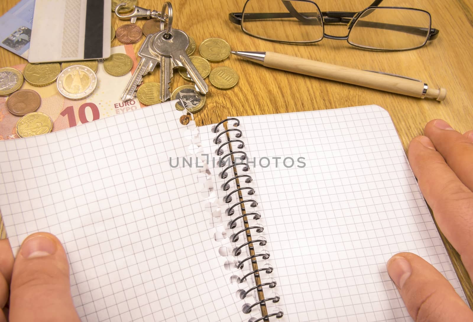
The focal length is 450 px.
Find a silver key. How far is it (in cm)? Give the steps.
Location: (141, 69)
Edge pixels: (127, 100), (155, 34)
Apparent size = √((155 − 127)² + (100 − 34)²) = 72 px
True size ≈ 4.6 cm
Distance = focal length × true size ÷ apparent size = 450 × 4.6 ÷ 72 = 28.8 cm
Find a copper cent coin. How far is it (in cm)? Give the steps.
Location: (23, 102)
Edge pixels: (6, 107), (40, 97)
Apparent size = √((40 − 6)² + (107 − 97)²) = 35 px
True size ≈ 2.2 cm
Distance = focal length × true size ÷ apparent size = 450 × 2.2 ÷ 35 = 28.3 cm
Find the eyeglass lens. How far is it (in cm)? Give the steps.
Location: (390, 29)
Edge pixels: (350, 32), (429, 26)
Apparent size = √((429 − 350)² + (32 − 26)²) = 79 px
True size ≈ 5.6 cm
Distance = focal length × true size ÷ apparent size = 450 × 5.6 ÷ 79 = 31.9 cm
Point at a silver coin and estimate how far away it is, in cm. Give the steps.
Location: (77, 82)
Edge pixels: (57, 86), (96, 78)
Apparent size = √((96 − 57)² + (86 − 78)²) = 40 px
True size ≈ 2.5 cm
Distance = focal length × true size ÷ apparent size = 450 × 2.5 ÷ 40 = 28.1 cm
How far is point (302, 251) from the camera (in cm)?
24.4
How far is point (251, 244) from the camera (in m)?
0.24
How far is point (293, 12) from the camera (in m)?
0.31
